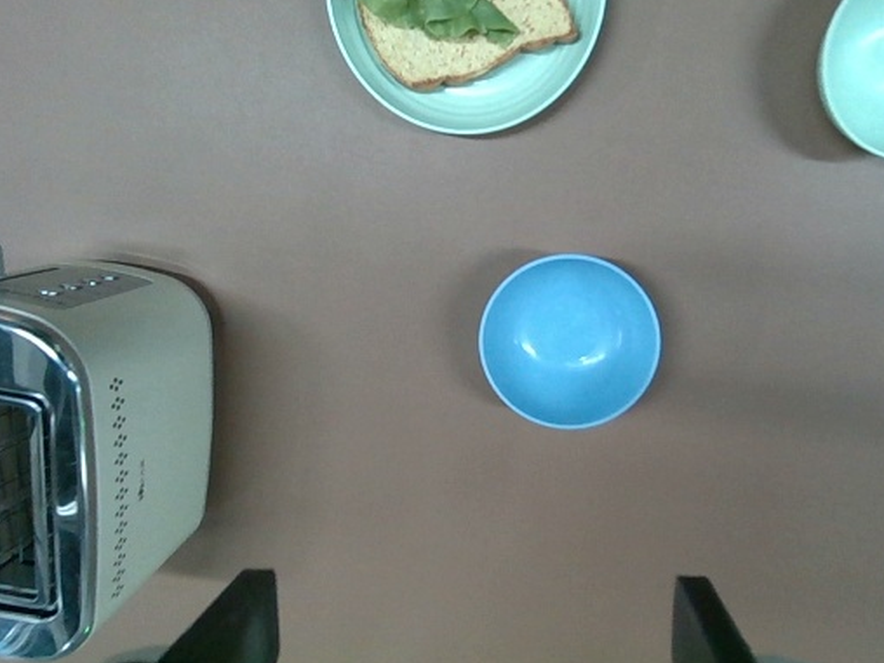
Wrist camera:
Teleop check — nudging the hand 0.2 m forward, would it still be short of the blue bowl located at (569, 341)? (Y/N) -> Y
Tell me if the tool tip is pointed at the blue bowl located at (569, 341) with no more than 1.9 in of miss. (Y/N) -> N
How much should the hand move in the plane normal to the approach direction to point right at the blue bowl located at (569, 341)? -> 0.051 m right and 0.040 m up
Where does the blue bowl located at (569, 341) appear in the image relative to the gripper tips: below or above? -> above
